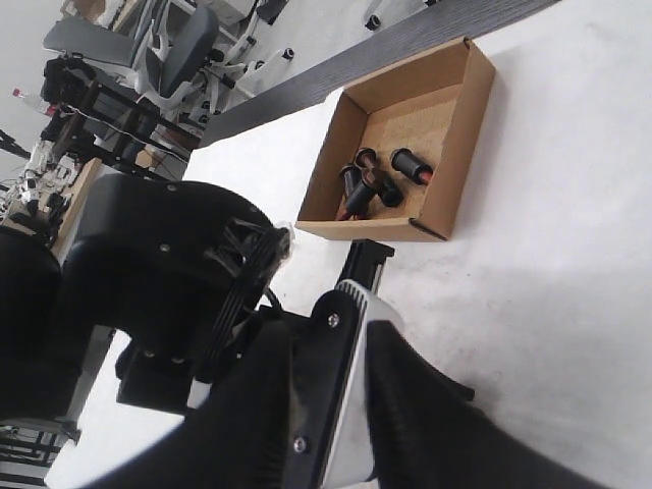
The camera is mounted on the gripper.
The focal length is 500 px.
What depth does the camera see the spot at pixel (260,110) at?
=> 76.7 centimeters
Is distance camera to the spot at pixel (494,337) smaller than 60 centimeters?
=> yes
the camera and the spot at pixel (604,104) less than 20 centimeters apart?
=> no
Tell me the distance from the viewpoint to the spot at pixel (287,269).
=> 51.4 centimeters
